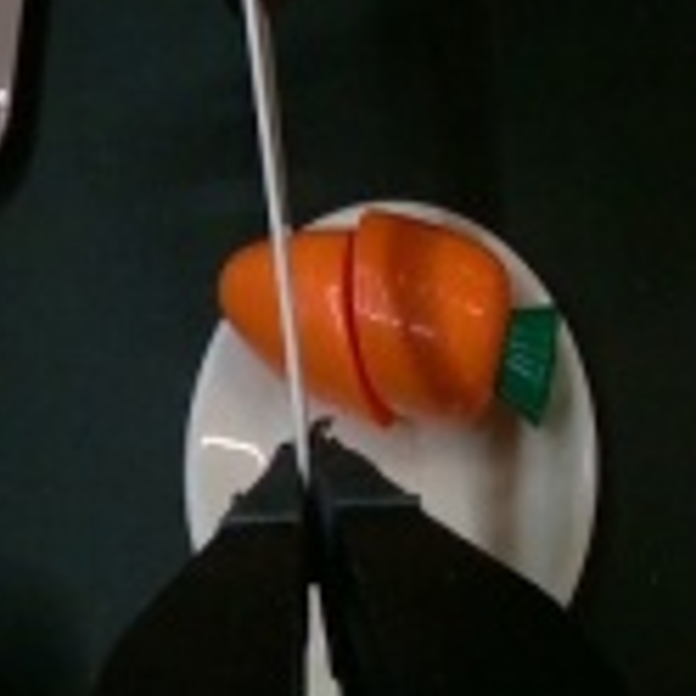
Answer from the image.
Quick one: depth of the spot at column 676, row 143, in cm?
24.8cm
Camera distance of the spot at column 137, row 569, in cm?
24.0cm
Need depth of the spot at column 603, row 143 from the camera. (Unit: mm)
251mm
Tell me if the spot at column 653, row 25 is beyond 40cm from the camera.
nope
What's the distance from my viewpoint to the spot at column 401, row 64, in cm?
26.4cm
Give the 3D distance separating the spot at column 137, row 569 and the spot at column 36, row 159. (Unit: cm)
10.3cm
